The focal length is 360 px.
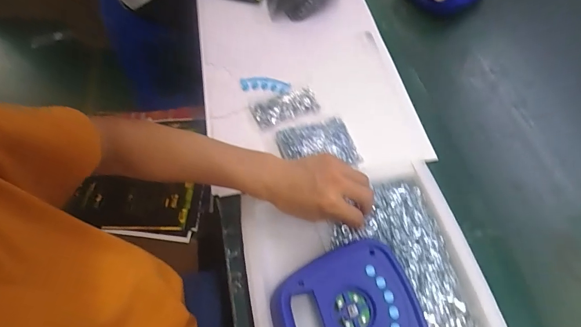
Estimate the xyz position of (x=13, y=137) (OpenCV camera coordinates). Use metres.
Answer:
(-0.255, -0.024, 0.327)

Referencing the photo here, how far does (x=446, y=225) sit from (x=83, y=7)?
2334 mm

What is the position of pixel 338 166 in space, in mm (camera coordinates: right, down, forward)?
(65, 3, 476)

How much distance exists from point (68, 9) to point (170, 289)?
219.2cm

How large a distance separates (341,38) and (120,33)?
1.09 meters

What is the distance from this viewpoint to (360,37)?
78.5cm

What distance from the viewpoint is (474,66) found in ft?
2.44

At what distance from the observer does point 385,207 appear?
0.53m

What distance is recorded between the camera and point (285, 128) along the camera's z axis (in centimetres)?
62.1

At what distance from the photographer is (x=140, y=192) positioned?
102.3 centimetres

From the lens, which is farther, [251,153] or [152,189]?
[152,189]

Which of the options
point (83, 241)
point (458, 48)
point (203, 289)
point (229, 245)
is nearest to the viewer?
point (83, 241)

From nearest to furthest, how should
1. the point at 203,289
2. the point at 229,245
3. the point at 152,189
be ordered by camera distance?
1. the point at 229,245
2. the point at 203,289
3. the point at 152,189

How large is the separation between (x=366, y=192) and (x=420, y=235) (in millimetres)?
107

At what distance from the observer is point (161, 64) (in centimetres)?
157.6

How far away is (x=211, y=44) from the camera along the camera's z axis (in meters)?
0.88

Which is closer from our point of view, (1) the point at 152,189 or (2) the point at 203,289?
(2) the point at 203,289

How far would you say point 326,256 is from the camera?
1.554 ft

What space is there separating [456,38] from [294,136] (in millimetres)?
476

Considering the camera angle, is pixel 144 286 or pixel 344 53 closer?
pixel 144 286

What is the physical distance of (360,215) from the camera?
0.46 meters

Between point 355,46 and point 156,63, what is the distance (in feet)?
3.61

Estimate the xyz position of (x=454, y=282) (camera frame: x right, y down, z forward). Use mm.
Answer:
(217, 157, 470)
